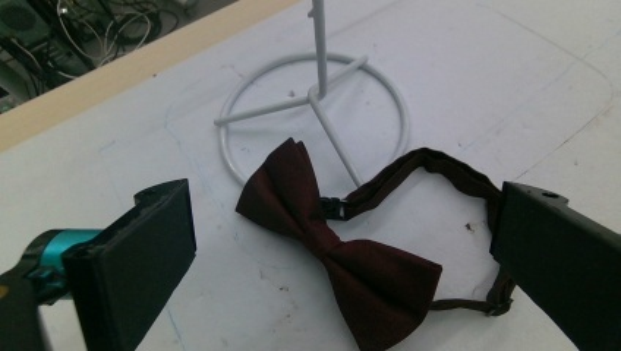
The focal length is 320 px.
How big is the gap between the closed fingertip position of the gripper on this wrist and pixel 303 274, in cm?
8.7

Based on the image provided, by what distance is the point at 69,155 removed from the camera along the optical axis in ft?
0.77

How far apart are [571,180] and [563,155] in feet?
0.06

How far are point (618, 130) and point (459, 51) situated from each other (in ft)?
0.39

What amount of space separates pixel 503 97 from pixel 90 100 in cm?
34.7

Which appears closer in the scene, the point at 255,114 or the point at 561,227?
the point at 561,227

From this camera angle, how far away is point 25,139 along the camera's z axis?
0.27 metres

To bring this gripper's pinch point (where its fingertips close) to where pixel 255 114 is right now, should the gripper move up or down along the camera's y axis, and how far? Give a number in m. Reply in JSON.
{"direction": "up", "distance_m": 0.051}

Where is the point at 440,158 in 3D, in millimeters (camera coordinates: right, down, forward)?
(82, -10, 198)

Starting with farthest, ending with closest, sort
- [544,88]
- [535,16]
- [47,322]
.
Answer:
[535,16] → [544,88] → [47,322]

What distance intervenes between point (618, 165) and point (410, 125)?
13.0 cm

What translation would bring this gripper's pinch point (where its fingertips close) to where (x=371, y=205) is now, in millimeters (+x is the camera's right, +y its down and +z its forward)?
(27, 12, 80)

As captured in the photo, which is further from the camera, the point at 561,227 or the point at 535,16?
the point at 535,16

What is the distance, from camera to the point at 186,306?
0.581 ft

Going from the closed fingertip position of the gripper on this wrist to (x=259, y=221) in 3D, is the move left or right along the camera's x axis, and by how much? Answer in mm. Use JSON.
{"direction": "left", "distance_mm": 41}

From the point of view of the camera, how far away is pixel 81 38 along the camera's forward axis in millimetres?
1272

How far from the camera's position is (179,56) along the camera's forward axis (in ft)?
0.98

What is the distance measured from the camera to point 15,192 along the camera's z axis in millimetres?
222

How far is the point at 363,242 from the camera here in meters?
0.16

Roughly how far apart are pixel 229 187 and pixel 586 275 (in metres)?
0.18

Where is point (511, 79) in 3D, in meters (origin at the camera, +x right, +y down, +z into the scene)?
(0.154, -0.072, 0.239)

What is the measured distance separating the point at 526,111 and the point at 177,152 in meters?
0.25

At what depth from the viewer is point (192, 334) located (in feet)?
0.56

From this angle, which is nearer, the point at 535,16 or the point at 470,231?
the point at 470,231

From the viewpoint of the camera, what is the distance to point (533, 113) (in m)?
0.22

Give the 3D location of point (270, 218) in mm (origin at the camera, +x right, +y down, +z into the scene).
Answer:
(-23, 26, 185)

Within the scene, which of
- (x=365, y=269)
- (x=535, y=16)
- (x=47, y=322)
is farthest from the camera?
(x=535, y=16)
